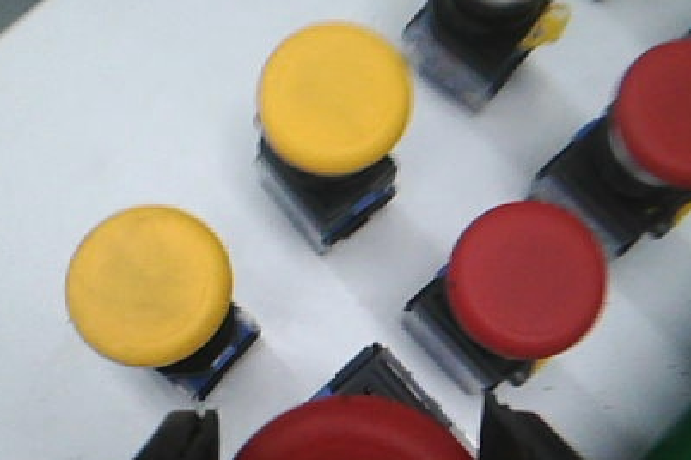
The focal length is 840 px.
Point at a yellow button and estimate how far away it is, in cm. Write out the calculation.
Location: (148, 275)
Endpoints: (66, 286), (231, 286)
Size in pixels = 231 - 66 = 165 px
True size ≈ 3.8 cm
Distance = focal length * true size / size in pixels = 840 * 3.8 / 165 = 19.3 cm
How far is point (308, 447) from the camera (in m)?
0.112
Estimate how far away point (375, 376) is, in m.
0.207
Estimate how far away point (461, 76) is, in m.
0.272
